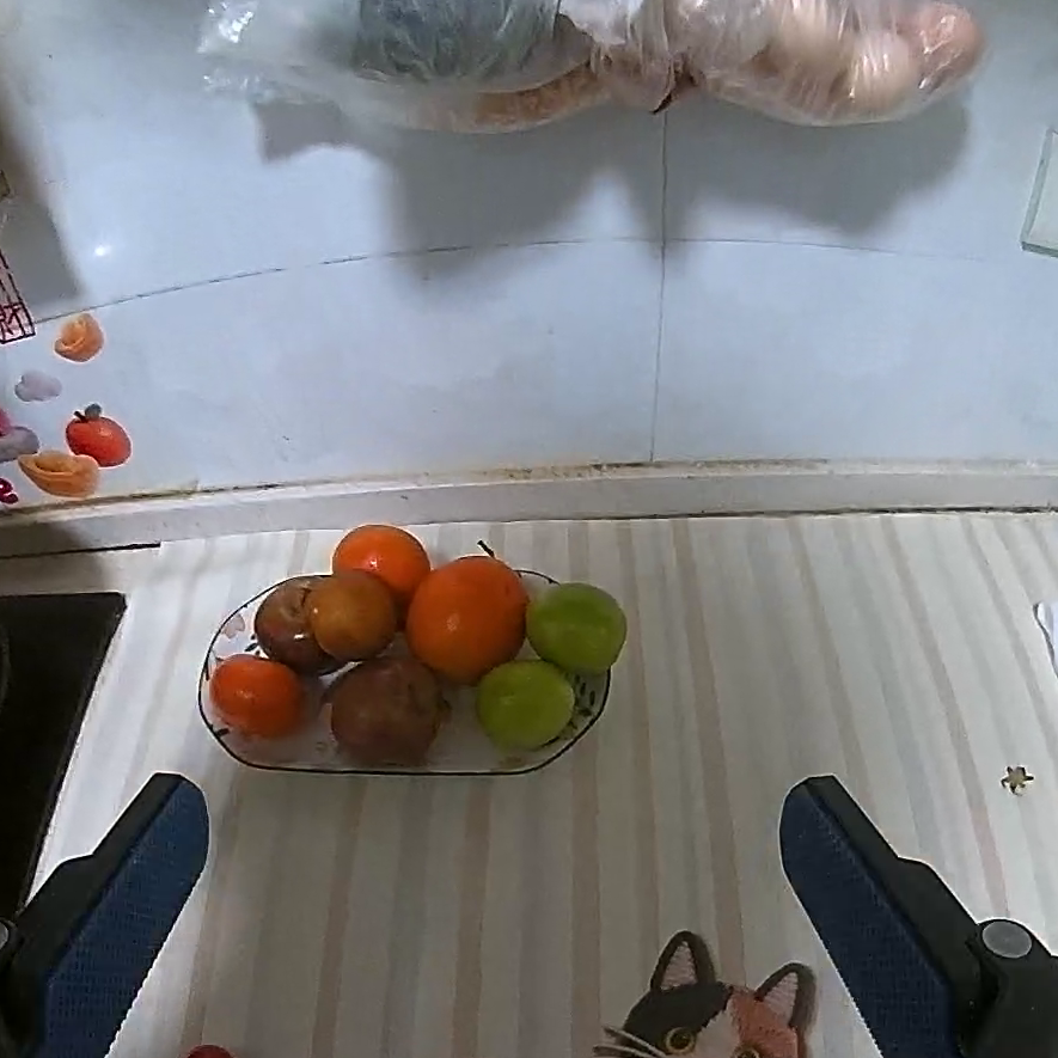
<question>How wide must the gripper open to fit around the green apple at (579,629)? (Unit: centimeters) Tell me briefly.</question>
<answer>The width of the green apple at (579,629) is 6 centimeters.</answer>
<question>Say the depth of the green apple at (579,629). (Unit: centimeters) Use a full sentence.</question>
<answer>The z-distance from the camera to the green apple at (579,629) is 44 centimeters.</answer>
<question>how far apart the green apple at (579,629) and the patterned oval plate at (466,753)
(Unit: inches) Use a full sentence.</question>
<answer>The green apple at (579,629) and the patterned oval plate at (466,753) sit about 4 inches from each other.</answer>
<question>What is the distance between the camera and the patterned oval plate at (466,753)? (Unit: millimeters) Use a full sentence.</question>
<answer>The z-distance from the camera to the patterned oval plate at (466,753) is 445 millimeters.</answer>
